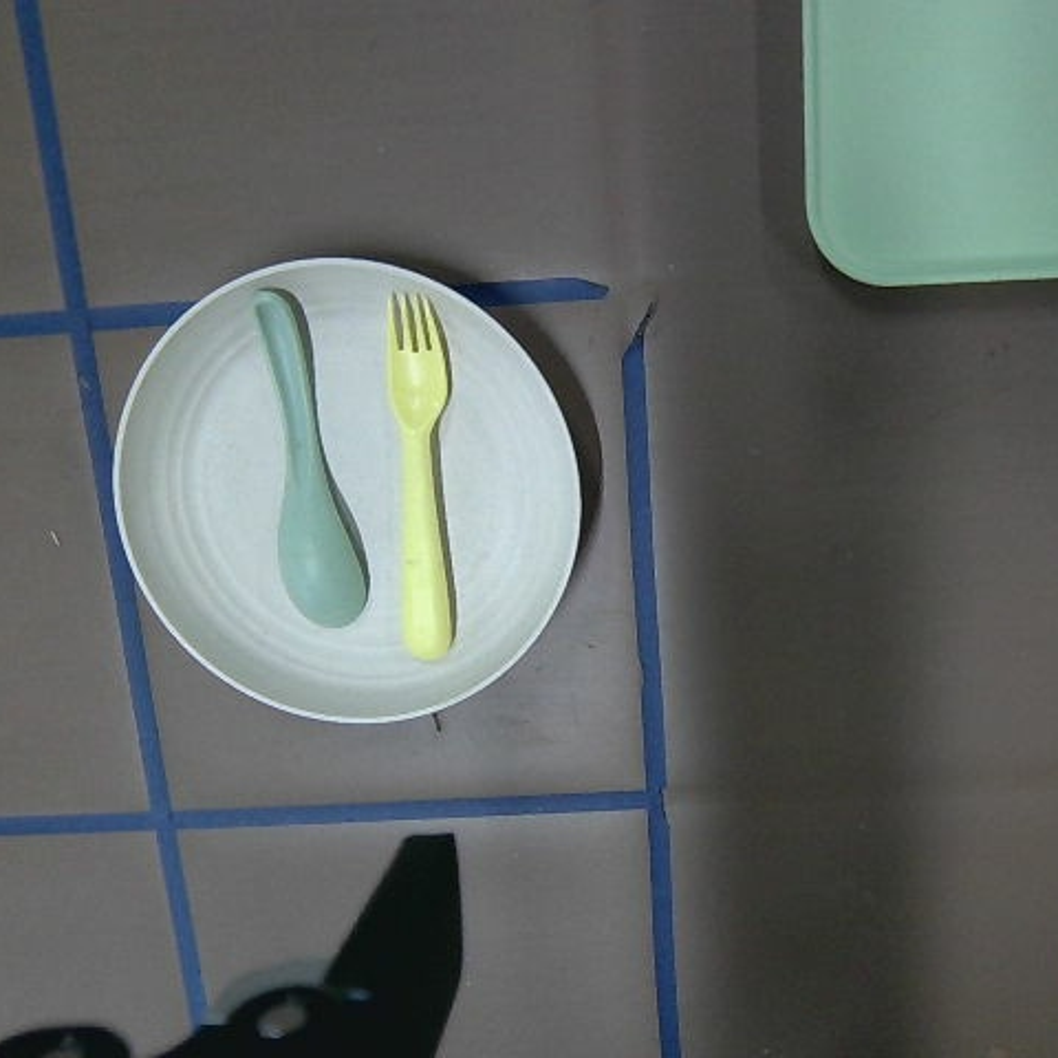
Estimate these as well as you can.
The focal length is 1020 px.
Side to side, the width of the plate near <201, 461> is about 20.0cm.
